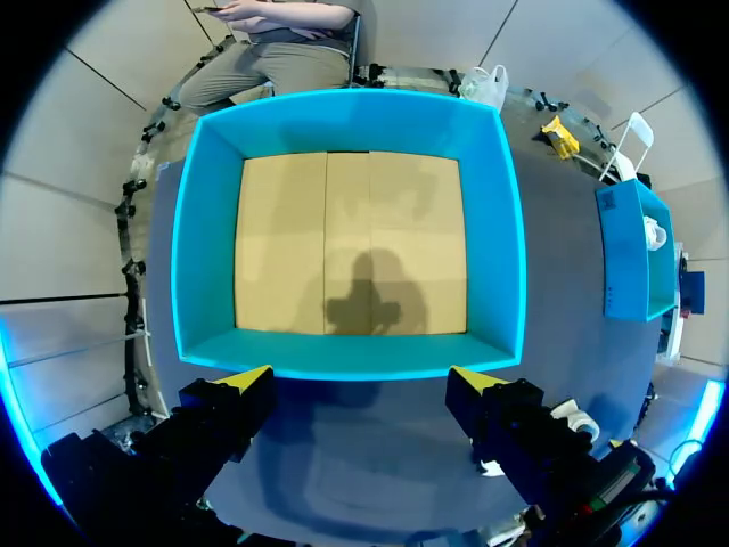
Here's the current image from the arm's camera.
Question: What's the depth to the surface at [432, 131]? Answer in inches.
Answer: Approximately 10.7 in.

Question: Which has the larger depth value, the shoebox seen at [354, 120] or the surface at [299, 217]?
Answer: The surface at [299, 217].

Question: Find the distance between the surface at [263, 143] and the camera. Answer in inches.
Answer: Approximately 11.6 in.

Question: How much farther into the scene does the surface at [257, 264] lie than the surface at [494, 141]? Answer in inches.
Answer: Approximately 4.8 in.

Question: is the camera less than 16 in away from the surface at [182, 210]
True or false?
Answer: True.

